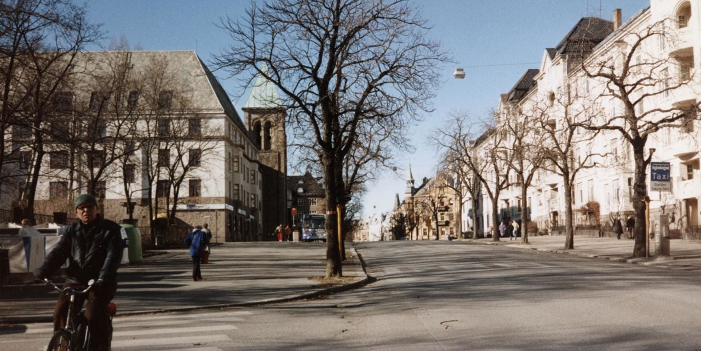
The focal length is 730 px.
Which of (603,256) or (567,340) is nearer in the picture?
(567,340)

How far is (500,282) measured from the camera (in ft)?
58.0

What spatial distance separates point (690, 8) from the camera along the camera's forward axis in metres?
43.5

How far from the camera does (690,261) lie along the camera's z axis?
2545 cm

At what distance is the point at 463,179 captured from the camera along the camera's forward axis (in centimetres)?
6316

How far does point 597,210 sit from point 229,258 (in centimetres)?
3627

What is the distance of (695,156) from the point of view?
44344 millimetres

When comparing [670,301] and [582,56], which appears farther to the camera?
[582,56]

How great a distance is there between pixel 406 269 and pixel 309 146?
6.08 m

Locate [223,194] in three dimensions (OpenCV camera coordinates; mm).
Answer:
(-12495, 1908, 71375)

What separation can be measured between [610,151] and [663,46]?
11.7m

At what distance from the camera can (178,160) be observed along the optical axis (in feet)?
157

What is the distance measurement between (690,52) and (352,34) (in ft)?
100

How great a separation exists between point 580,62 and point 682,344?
20.5 meters

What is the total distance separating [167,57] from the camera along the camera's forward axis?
244ft

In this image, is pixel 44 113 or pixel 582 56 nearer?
pixel 44 113

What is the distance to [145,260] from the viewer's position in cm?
3325

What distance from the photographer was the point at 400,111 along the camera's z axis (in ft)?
72.8

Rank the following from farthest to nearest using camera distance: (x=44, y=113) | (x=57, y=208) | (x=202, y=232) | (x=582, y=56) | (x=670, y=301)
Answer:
1. (x=57, y=208)
2. (x=582, y=56)
3. (x=202, y=232)
4. (x=44, y=113)
5. (x=670, y=301)

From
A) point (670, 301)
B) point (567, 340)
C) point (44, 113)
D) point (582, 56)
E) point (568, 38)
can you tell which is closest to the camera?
point (567, 340)

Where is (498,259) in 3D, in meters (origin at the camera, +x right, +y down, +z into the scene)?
(5.60, 3.19, 27.61)

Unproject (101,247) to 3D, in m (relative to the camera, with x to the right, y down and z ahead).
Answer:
(-2.51, 0.72, 7.31)

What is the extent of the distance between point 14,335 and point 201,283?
8909 mm
